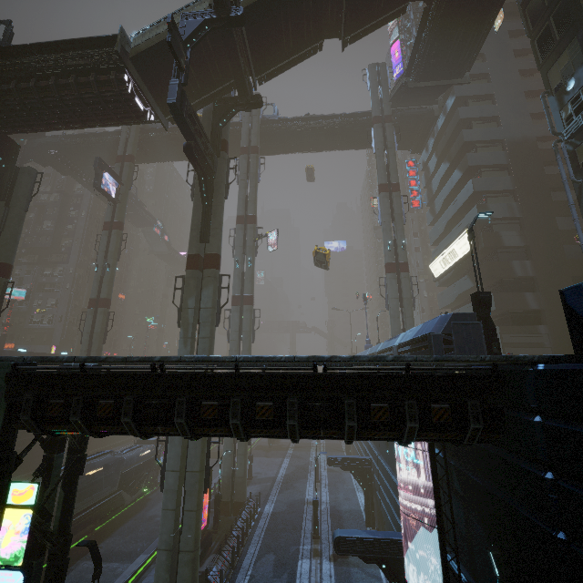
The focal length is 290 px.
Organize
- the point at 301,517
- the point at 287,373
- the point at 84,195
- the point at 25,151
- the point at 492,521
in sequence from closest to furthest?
the point at 287,373 → the point at 492,521 → the point at 301,517 → the point at 25,151 → the point at 84,195

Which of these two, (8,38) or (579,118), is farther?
(8,38)

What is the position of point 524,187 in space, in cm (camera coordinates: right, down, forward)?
(2291, -1026, 2869)

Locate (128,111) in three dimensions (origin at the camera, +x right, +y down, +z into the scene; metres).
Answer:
(-10.43, -11.54, 18.70)

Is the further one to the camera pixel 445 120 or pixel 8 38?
pixel 445 120

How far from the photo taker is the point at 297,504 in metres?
26.9

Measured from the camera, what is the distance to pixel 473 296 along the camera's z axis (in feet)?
42.3

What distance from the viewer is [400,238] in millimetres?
29484

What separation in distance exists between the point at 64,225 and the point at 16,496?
213ft

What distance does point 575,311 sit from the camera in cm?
511

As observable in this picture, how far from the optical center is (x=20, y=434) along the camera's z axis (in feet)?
112

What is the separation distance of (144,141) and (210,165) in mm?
26708

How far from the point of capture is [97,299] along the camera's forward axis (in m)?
30.7

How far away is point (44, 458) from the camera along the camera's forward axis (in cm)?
989

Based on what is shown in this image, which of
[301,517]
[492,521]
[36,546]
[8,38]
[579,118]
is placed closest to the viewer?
[492,521]

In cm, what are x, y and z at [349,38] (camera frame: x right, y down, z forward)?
(437, -1912, 2205)

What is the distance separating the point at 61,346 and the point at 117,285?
57.4 feet

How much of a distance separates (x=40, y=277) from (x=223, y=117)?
54.6m

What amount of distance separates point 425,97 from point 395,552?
1538 inches

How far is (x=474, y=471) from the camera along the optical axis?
320 inches

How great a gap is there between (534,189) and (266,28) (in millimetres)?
28050

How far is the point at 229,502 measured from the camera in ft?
80.8
